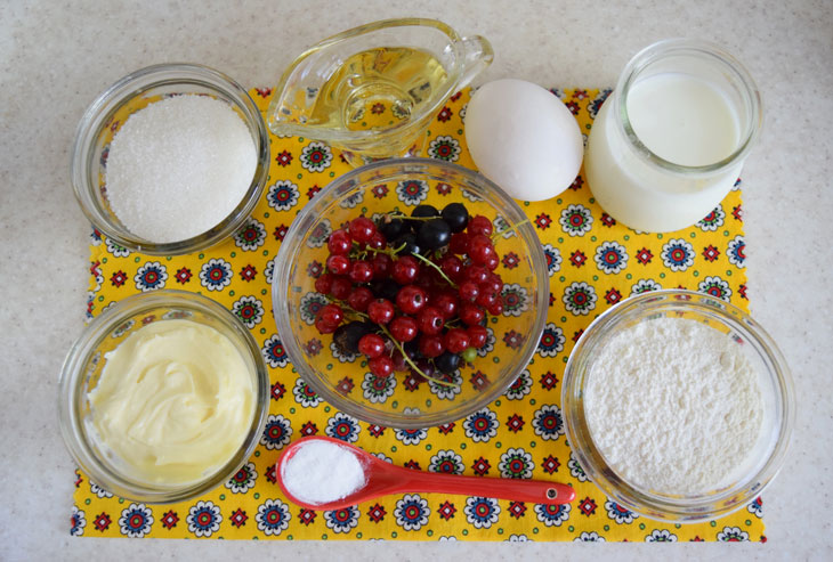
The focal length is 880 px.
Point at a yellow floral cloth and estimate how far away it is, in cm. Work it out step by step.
Position in the image: (460, 442)
Endpoints: (78, 477), (745, 306)
Size in pixels = √((745 − 78)² + (477 − 306)²) = 689 px
True size ≈ 31.4 cm
Distance = focal length × true size / size in pixels = 880 × 31.4 / 689 = 40.1 cm
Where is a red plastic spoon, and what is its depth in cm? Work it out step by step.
Position in the image: (425, 482)
Endpoints: (276, 469), (573, 494)
Size in pixels = √((573 − 276)² + (494 − 469)²) = 298 px
True size ≈ 13.2 cm
Distance = focal length × true size / size in pixels = 880 × 13.2 / 298 = 39.0 cm
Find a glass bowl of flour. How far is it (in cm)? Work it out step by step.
Position in the image: (678, 406)
Endpoints: (591, 324), (762, 488)
Size in pixels = √((762 − 591)² + (488 − 324)²) = 237 px
True size ≈ 10.1 cm
Distance = focal length × true size / size in pixels = 880 × 10.1 / 237 = 37.5 cm
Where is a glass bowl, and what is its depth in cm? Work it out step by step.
Position in the image: (404, 387)
Endpoints: (272, 293), (548, 295)
Size in pixels = √((548 − 272)² + (295 − 293)²) = 276 px
True size ≈ 12.1 cm
Distance = focal length × true size / size in pixels = 880 × 12.1 / 276 = 38.6 cm
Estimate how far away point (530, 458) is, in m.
0.396
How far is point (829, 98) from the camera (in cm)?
42.6
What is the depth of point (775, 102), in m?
0.426
